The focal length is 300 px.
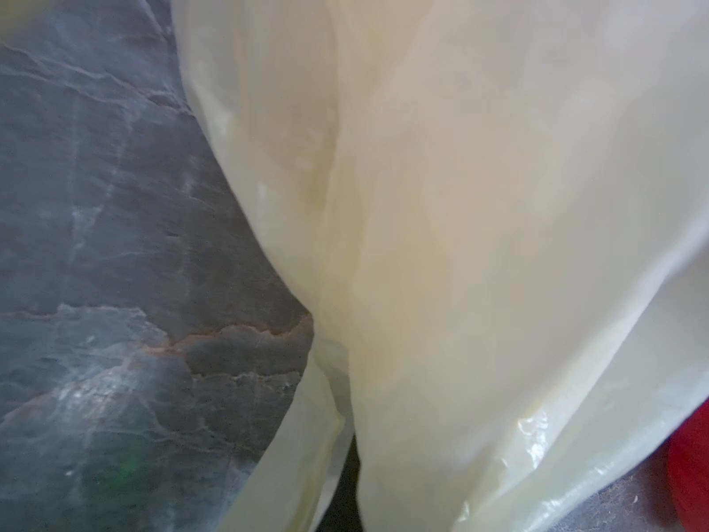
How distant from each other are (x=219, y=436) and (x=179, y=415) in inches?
0.53

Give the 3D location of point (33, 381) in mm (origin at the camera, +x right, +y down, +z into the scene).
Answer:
(-81, 27, 85)

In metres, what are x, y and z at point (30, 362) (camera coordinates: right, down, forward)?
(-0.081, 0.023, 0.084)

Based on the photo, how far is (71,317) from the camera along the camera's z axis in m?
0.087

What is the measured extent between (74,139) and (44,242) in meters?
0.026

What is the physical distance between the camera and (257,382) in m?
0.103

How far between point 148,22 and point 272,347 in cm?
9.9

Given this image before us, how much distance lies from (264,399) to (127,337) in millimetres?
43

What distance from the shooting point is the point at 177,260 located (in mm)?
95

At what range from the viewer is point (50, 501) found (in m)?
0.086

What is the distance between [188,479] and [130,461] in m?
0.017

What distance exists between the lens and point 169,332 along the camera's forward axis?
95 mm

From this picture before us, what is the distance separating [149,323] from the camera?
0.093 metres

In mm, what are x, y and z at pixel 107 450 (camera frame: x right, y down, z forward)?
(-67, 47, 90)

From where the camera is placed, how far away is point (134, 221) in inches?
3.59

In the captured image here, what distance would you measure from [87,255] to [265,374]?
0.059 m

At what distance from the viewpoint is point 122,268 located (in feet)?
0.297

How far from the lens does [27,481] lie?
0.085m
